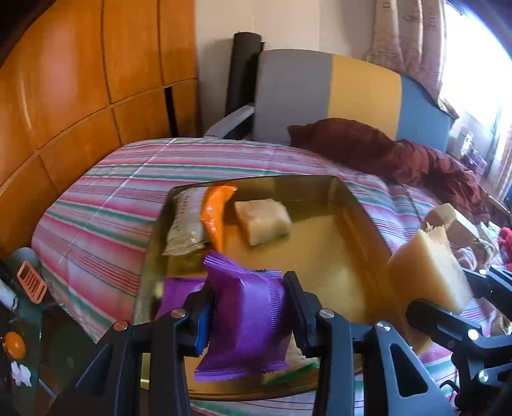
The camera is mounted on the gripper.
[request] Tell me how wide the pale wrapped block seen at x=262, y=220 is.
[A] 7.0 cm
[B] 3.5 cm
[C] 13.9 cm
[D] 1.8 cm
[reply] A
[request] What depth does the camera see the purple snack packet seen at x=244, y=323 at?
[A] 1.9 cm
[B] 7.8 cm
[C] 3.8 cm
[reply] B
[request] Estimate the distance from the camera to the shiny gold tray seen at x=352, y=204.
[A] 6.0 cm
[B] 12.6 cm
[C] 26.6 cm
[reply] C
